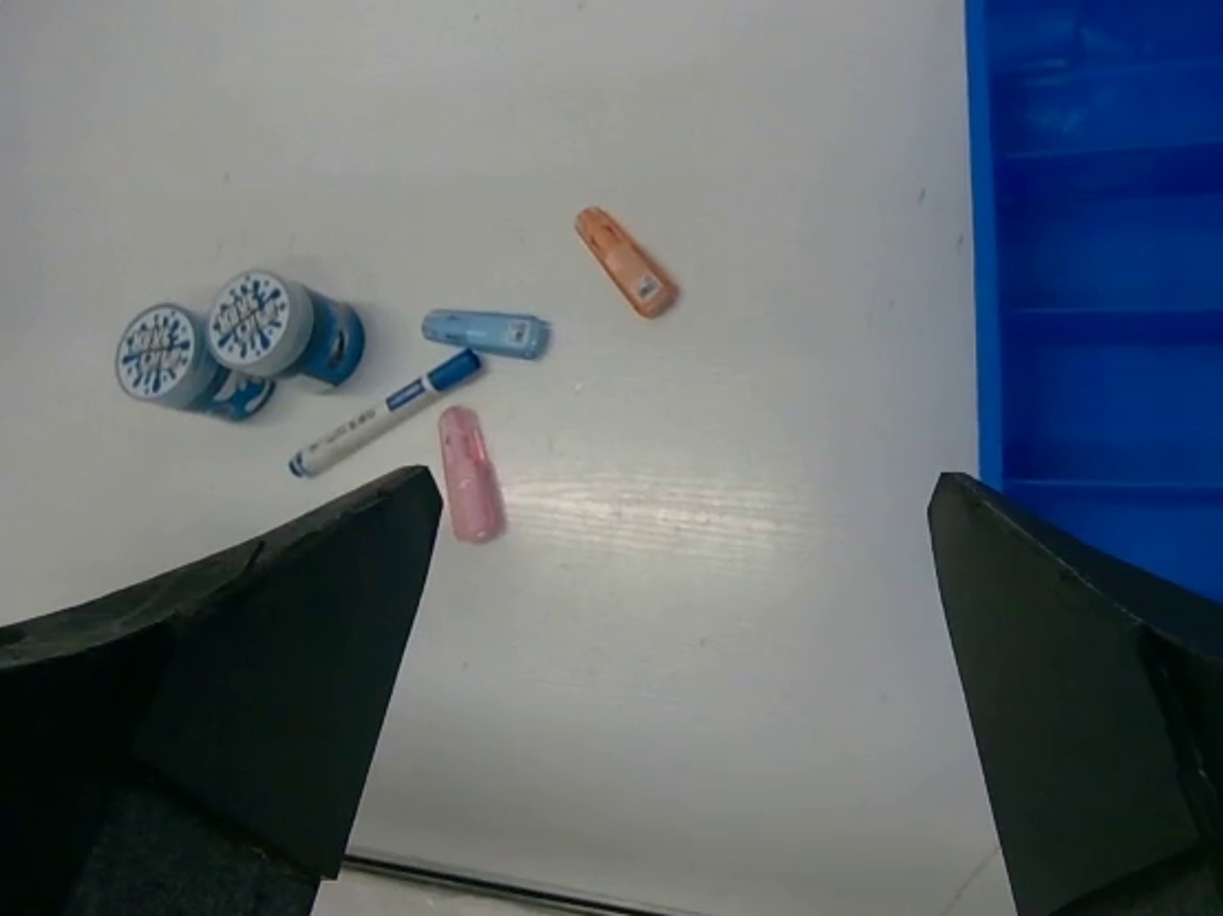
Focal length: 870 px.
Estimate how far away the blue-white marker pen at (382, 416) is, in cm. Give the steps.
True size ≈ 14.6 cm
Opposite edges: (292, 473), (478, 358)
Size in pixels = √((478 - 292)² + (473 - 358)²) = 219 px
Depth = focal length × true size / size in pixels = 870 × 14.6 / 219 = 58.0 cm
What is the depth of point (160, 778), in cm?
7.7
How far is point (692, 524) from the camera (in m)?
0.494
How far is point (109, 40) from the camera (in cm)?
71.4
